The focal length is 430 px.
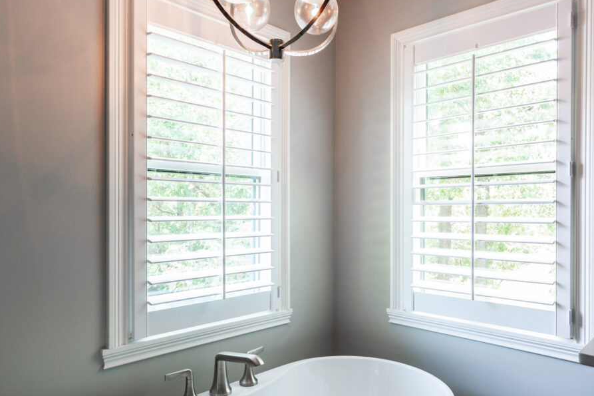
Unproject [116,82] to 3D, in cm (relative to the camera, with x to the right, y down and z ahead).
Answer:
(-67, -43, 162)

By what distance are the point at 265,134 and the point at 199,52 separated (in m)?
0.48

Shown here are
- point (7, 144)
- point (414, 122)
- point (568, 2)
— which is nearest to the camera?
point (7, 144)

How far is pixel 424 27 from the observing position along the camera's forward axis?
2149 mm

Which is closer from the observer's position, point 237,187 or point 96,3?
point 96,3

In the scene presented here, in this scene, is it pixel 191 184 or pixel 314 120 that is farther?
pixel 314 120

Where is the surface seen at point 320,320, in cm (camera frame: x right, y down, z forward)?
(14, 71, 246)

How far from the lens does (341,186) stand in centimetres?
253

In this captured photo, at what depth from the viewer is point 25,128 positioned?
4.72 ft

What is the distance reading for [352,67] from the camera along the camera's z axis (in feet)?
8.18

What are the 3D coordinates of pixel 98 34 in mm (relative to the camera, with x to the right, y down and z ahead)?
(-722, -596, 1602)

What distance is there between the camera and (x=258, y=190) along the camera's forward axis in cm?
215

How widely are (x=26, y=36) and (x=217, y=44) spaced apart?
744 millimetres

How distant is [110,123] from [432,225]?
4.97ft

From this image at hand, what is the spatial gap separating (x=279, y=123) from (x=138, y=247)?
3.12 feet

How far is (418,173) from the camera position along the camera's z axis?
2.18 metres

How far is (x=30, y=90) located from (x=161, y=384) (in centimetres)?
120

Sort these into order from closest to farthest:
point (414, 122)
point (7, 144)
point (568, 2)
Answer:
1. point (7, 144)
2. point (568, 2)
3. point (414, 122)

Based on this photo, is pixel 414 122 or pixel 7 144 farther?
pixel 414 122

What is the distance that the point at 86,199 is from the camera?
5.14 feet

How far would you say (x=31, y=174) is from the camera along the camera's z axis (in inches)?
57.0

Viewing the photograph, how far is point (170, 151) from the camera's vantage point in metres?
1.77

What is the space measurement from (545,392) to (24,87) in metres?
2.26
